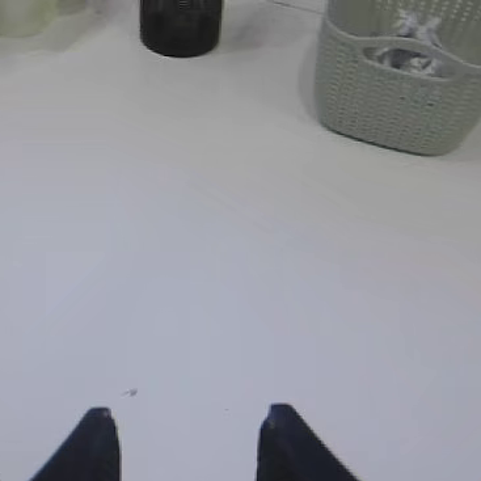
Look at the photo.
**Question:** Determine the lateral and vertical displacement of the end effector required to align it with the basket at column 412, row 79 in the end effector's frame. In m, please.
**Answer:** Right by 0.174 m; up by 0.016 m

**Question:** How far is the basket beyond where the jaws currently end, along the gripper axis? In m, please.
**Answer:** 0.395 m

